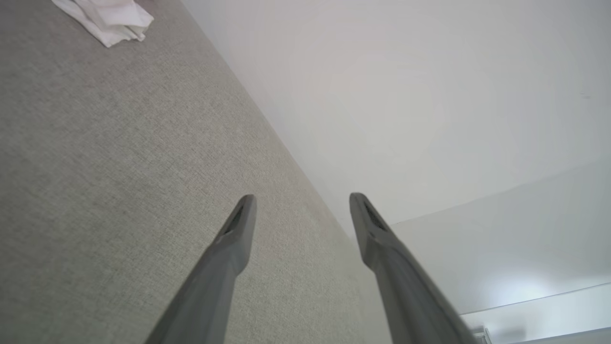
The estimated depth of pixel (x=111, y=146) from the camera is 16 centimetres.
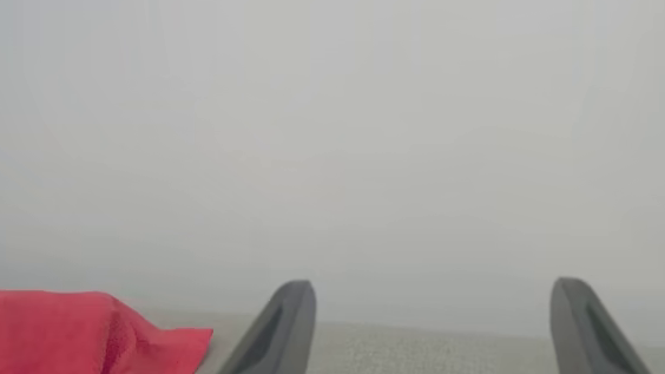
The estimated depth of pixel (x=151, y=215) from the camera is 63 centimetres.
